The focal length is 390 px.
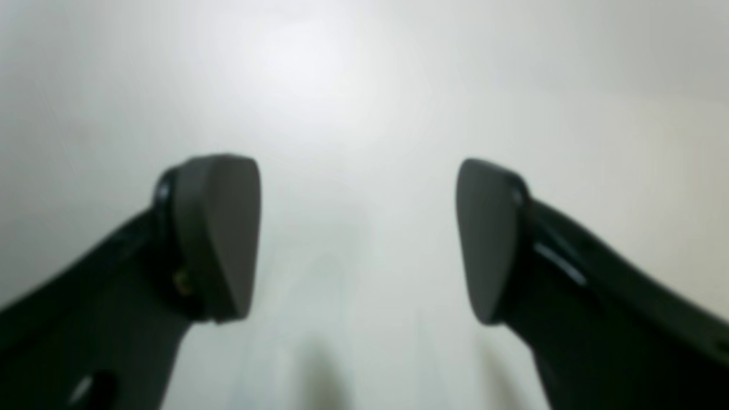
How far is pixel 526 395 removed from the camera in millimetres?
165

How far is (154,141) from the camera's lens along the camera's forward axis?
0.196 m

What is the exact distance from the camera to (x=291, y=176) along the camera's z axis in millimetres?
191

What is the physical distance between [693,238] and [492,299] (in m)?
0.153

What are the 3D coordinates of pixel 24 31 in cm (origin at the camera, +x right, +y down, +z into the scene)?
(-18.8, -9.6, 21.4)

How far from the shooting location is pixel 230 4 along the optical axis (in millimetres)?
215

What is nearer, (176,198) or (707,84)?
(176,198)

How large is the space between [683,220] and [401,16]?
16.8 centimetres

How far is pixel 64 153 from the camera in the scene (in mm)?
196

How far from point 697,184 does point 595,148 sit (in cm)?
4.8

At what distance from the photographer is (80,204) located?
189 mm

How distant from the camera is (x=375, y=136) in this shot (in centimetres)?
19.5

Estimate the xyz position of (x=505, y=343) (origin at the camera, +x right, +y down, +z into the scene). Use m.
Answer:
(0.061, 0.060, 0.170)

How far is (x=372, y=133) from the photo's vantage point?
19.6cm

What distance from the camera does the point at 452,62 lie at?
20.4 centimetres

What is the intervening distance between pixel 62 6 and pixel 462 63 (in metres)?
0.222

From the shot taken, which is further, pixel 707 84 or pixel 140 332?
pixel 707 84

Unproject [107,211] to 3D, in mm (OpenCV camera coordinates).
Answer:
(-125, 3, 188)

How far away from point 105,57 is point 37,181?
0.074 metres

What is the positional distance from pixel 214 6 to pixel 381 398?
21.6 cm
